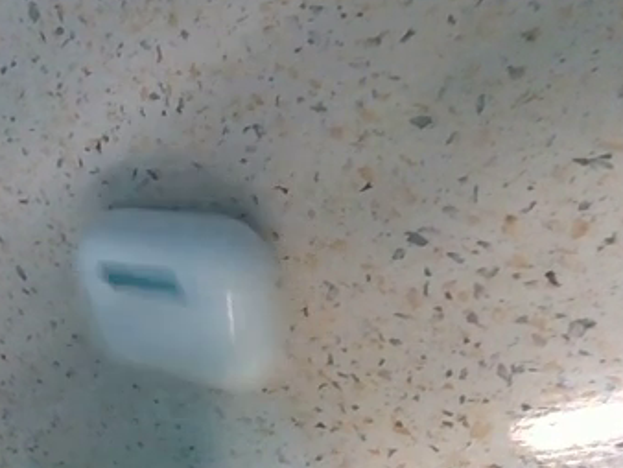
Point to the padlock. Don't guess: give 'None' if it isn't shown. None
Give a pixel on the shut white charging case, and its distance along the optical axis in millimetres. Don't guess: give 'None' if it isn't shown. (179, 299), 202 mm
